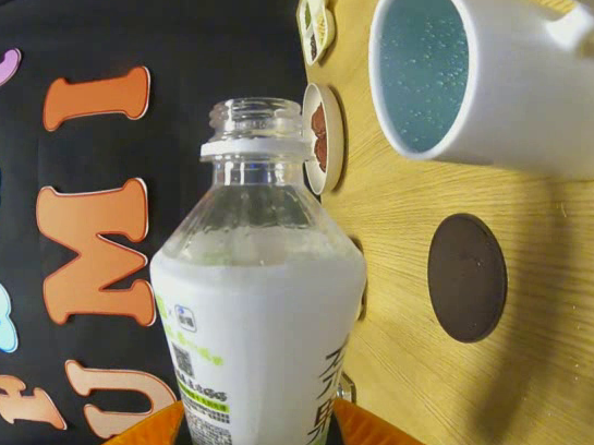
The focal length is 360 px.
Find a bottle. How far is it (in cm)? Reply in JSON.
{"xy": [256, 271], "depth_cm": 7.9}
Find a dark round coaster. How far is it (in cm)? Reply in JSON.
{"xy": [464, 252], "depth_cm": 22.1}
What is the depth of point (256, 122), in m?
0.092
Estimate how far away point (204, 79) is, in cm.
69.0
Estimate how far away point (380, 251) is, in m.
0.377
